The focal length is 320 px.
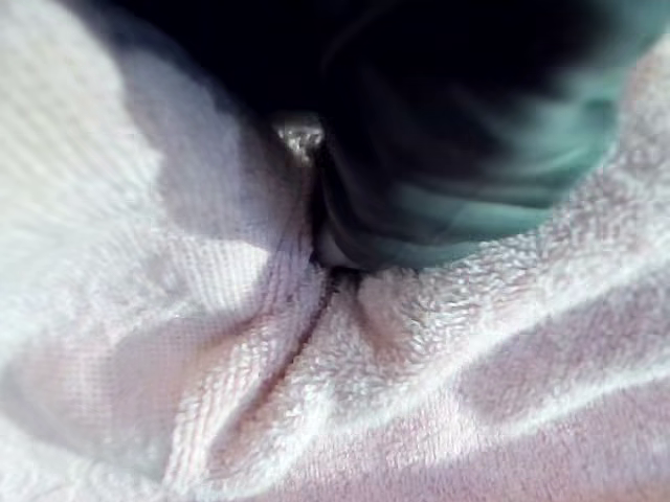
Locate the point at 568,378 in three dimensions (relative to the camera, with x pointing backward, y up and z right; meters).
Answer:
(-0.088, -0.032, 0.062)

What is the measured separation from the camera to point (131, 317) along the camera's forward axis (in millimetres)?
84

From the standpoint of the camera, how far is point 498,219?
6.7 cm

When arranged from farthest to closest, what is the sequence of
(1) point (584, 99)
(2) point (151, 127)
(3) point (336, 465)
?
(3) point (336, 465)
(2) point (151, 127)
(1) point (584, 99)

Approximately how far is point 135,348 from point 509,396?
0.342 ft

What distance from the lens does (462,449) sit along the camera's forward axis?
0.10m

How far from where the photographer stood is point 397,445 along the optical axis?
9.4 centimetres

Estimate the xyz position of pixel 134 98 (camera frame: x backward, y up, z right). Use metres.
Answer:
(-0.063, 0.033, -0.042)

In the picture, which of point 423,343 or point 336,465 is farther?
point 336,465

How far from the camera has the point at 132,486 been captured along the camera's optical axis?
8.5 cm

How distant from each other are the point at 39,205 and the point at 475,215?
0.09m

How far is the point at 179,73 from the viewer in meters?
0.07

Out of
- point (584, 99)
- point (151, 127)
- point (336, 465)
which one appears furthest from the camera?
point (336, 465)

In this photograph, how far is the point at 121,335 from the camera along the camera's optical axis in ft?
0.28

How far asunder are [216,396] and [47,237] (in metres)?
0.05

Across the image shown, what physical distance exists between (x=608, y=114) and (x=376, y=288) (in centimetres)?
5.2

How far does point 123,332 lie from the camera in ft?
0.28

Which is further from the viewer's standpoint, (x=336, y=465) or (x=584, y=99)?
(x=336, y=465)

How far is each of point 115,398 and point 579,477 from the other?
136 millimetres

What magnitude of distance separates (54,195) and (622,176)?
0.13 metres

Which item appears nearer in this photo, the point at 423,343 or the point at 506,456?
the point at 423,343

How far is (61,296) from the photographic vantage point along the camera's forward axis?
7.9 cm

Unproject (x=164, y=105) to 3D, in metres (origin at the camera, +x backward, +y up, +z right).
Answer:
(-0.067, 0.034, -0.038)
